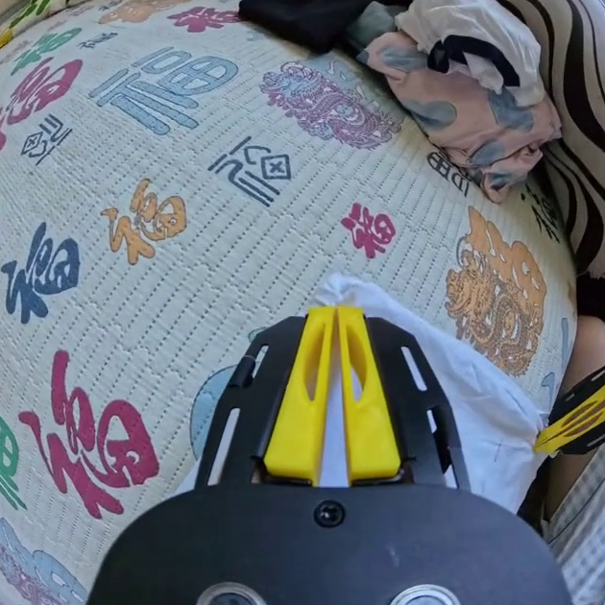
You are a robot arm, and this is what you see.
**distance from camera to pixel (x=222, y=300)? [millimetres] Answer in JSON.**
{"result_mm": 156}

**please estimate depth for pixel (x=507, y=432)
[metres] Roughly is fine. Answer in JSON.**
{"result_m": 0.17}

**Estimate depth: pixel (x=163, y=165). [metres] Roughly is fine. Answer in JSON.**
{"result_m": 0.17}

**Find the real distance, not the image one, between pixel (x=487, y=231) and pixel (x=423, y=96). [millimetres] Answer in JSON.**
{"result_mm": 156}

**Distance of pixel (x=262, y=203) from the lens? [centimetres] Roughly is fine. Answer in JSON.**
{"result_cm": 17}

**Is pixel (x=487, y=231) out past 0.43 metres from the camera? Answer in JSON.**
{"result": false}

